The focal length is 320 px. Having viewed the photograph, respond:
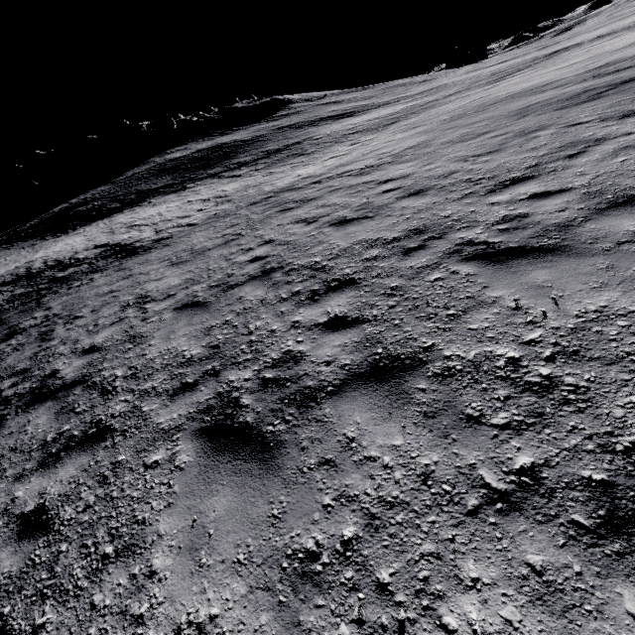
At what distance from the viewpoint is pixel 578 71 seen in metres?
14.3

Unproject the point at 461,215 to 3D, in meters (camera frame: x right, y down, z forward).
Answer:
(2.58, -1.82, 5.68)

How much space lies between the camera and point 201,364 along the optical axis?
473 cm

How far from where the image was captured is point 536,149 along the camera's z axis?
7277 millimetres

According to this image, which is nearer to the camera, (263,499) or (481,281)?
(263,499)

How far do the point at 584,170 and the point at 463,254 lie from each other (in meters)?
3.07

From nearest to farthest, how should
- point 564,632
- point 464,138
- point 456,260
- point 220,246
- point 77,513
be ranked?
point 564,632 → point 77,513 → point 456,260 → point 220,246 → point 464,138

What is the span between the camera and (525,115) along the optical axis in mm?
10578

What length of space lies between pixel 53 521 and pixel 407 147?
15.0m

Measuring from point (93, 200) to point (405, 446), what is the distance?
44.5m

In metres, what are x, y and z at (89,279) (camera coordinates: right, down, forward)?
(-9.49, -1.59, 13.23)

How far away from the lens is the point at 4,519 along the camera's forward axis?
3.69 metres

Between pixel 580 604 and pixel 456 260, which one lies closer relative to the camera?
pixel 580 604

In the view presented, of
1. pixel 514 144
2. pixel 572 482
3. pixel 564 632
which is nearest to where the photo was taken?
pixel 564 632

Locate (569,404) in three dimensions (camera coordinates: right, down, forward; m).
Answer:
(1.91, 0.66, 2.41)

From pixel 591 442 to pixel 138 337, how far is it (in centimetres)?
695

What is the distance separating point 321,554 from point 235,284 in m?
5.53

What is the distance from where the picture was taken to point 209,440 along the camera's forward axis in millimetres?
3451

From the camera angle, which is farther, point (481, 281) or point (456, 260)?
point (456, 260)

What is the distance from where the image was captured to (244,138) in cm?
4406

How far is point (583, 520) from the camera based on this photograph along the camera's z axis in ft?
6.09

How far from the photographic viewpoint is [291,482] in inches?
107

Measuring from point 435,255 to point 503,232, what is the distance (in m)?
1.02
